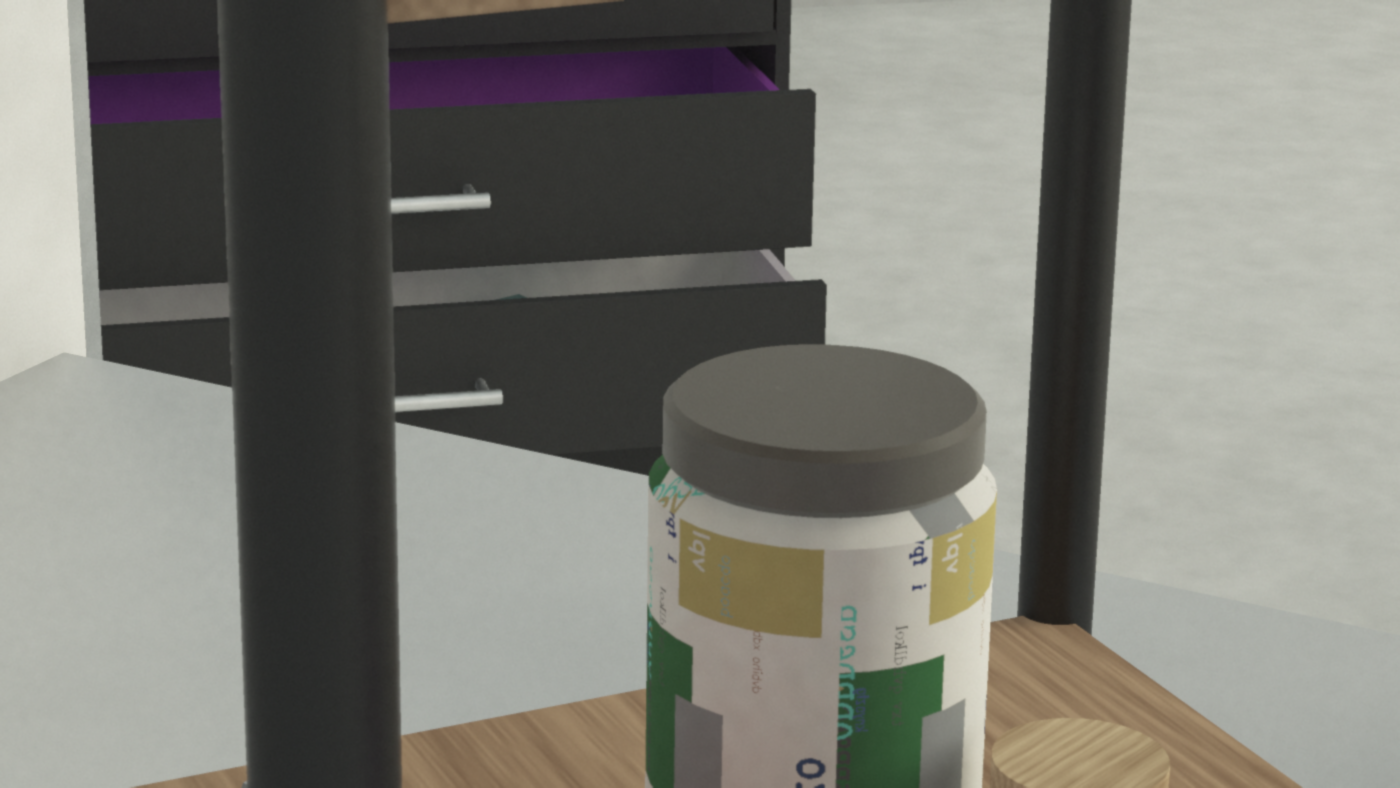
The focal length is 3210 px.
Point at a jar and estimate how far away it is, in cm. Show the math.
Position in the image: (819, 574)
Edges: (647, 565), (992, 568)
Size in pixels = sqrt((992 - 647)^2 + (568 - 565)^2) = 345 px
True size ≈ 7.4 cm
Depth = focal length * true size / size in pixels = 3210 * 7.4 / 345 = 68.9 cm
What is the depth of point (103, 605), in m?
0.922
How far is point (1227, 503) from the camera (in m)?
2.658
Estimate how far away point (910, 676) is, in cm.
68.0
